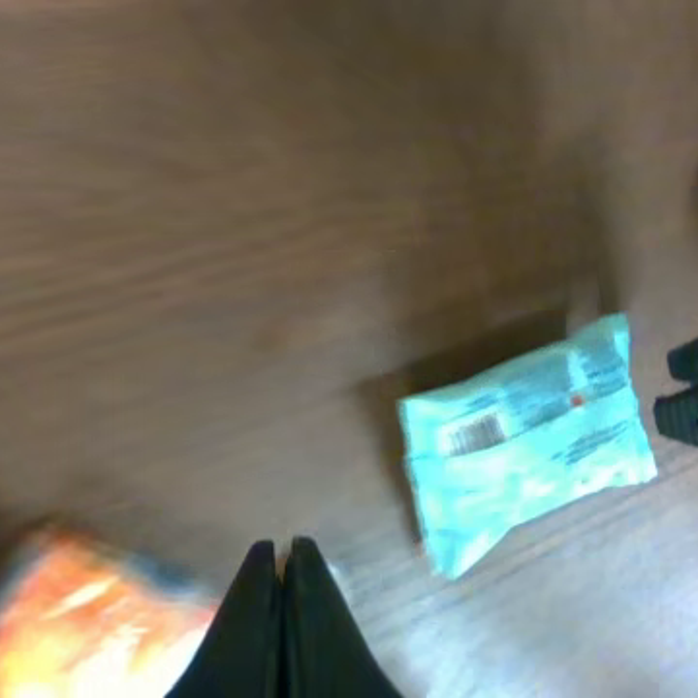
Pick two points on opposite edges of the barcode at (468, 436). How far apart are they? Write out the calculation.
Real size ≈ 2.6 cm
Opposite edges: (441, 445), (498, 427)
Size in the image = √((498 - 441)² + (445 - 427)²) = 60 px
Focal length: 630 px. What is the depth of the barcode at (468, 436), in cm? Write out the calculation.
Depth = focal length · real size / size in the image = 630 · 2.6 / 60 = 27.3 cm
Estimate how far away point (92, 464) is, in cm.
22.1
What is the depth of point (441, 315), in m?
0.280
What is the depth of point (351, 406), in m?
0.263
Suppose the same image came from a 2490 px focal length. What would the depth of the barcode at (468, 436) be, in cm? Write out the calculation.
Depth = focal length · real size / size in the image = 2490 · 2.6 / 60 = 107.9 cm
